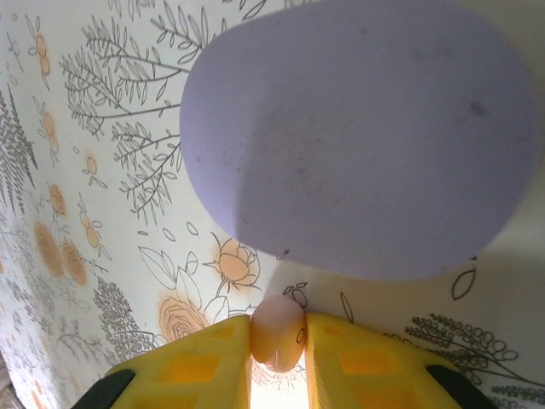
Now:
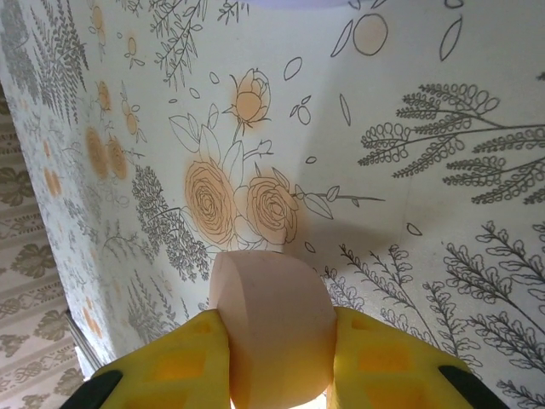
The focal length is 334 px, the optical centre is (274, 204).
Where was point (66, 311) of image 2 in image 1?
[9, 386]
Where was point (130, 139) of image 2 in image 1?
[91, 250]
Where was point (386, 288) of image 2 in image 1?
out of view
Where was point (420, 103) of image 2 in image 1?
[431, 329]
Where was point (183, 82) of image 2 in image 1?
[155, 220]
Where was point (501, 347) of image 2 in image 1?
out of view
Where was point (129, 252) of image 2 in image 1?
[90, 355]
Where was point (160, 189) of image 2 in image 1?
[129, 309]
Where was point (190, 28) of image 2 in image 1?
[162, 173]
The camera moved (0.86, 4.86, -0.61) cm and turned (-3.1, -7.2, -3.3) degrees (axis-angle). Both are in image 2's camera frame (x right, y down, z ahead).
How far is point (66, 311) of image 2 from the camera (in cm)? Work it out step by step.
In image 1: (9, 386)
Lens distortion: small
Corrected for the turn = (9, 386) rotated by (3.1, 7.2, 3.3) degrees = (69, 337)
Shift in y = 337 - 311 = 26 px
Pixels from centre = 337 - 204 = 133 px
Depth = (focal length * move down - pixels from centre * move ahead) / shift = (334 * 4.86 - 133 * (-0.61)) / 26 = (1623.24 - (-81.13)) / 26 = 1704.37 / 26 = 65.6 cm
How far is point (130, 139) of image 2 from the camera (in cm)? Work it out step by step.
In image 1: (91, 250)
Lens distortion: small
Corrected for the turn = (91, 250) rotated by (3.1, 7.2, 3.3) degrees = (141, 221)
Shift in y = 221 - 139 = 82 px
Pixels from centre = 221 - 204 = 17 px
Depth = (focal length * move down - pixels from centre * move ahead) / shift = (334 * 4.86 - 17 * (-0.61)) / 82 = (1623.24 - (-10.37)) / 82 = 1633.61 / 82 = 19.9 cm
